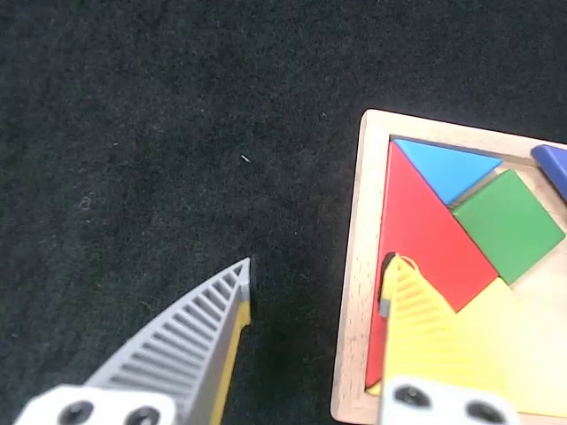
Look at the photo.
Estimate how far from the lens the point at 37,77 is. Use m. Round it. Answer in a sentence.

Looking through the camera, the point at 37,77 is about 0.17 m away.

The point at 83,245 from the point at 37,77, distance? Use m. Round it. Answer in a sentence.

From the point at 83,245 to the point at 37,77 it is 0.07 m.

Estimate depth: the point at 469,210. Use m. Round it. Answer in a sentence.

The distance from the camera to the point at 469,210 is 0.16 m.

From the camera's point of view, how much farther is the point at 448,74 than the point at 83,245? Use m. Round it. Answer in a sentence.

Relative to the point at 83,245, the point at 448,74 is further back by 0.03 m.

How far back from the lens is the point at 367,69? Use m. Round it. Answer in a sentence.

Along the camera's viewing axis, the point at 367,69 is 0.18 m out.

How much is the distance from the point at 448,74 to the point at 519,181? Use m. Round it. Answer in a sentence.

A string stretched from the point at 448,74 to the point at 519,181 would measure 0.06 m.

